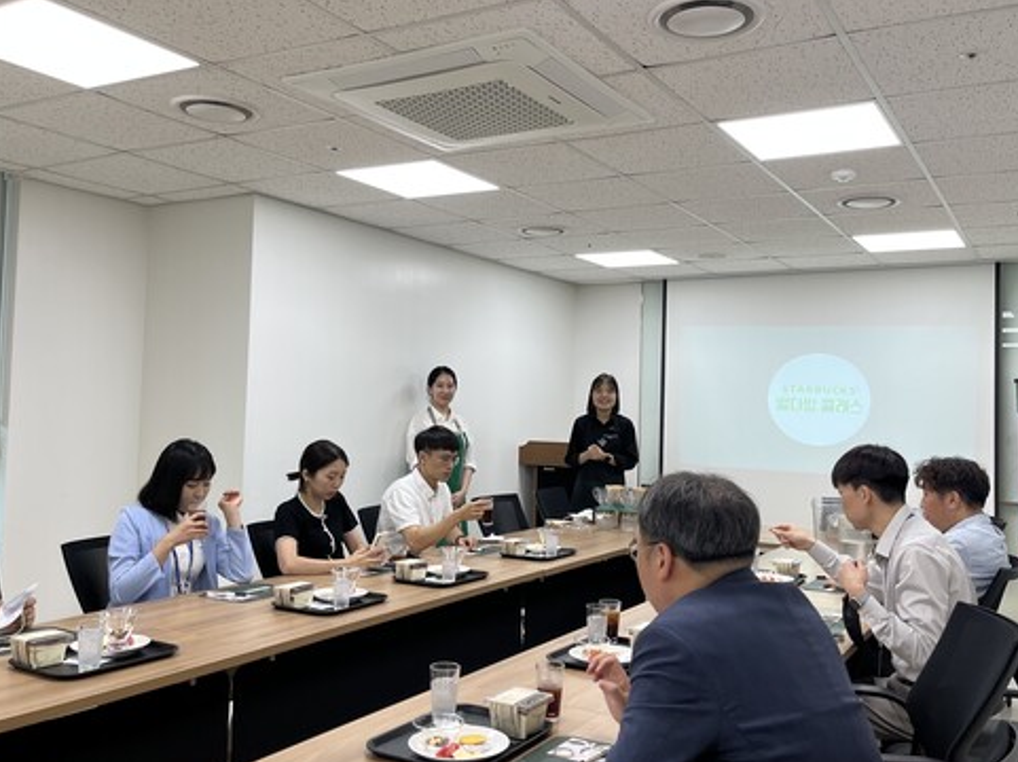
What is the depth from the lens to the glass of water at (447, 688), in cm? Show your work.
Edge pixels: (445, 660), (445, 724)
True size across the line of sight ≈ 14.0 cm
Size in the image = 724 - 660 = 64 px
Focal length ≈ 950 px
Distance = focal length * true size / size in the image = 950 * 14.0 / 64 = 207.8 cm
